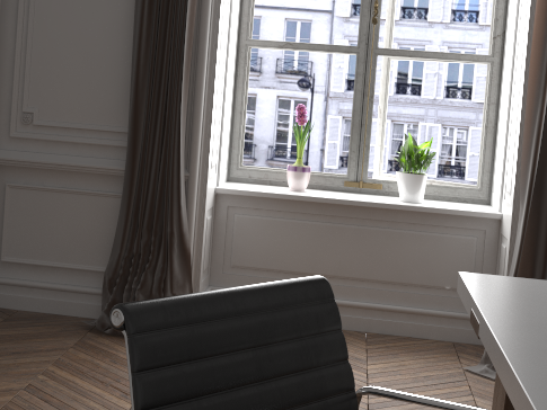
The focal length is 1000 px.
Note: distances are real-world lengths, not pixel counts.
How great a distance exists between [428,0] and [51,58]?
13.7ft

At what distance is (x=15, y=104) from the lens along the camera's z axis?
5025 mm

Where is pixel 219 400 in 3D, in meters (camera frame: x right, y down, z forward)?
(-0.08, 0.28, 1.48)

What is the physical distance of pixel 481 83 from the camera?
8.26m

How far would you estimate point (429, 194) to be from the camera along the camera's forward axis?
556cm

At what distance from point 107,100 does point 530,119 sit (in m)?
2.06

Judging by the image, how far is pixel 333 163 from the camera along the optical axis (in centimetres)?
847

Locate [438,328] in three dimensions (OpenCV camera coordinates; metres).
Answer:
(0.85, 0.63, 5.31)

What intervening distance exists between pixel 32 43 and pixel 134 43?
560 mm

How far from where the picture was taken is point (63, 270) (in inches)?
201

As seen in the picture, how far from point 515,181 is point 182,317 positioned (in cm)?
365

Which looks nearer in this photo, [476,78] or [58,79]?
[58,79]

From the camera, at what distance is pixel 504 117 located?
5.27m

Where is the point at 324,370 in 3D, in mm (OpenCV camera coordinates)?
(82, 270, 1681)

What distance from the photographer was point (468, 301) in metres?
2.68

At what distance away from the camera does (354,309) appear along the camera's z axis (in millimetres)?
5339

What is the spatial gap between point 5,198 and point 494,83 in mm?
2682

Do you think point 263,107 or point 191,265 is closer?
point 191,265

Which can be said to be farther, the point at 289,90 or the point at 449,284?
the point at 289,90

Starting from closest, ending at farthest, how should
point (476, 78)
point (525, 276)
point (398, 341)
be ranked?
point (525, 276) < point (398, 341) < point (476, 78)

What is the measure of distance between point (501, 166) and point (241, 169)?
1.41 meters

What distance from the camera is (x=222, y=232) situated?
537cm

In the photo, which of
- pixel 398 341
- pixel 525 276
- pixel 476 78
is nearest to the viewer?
pixel 525 276
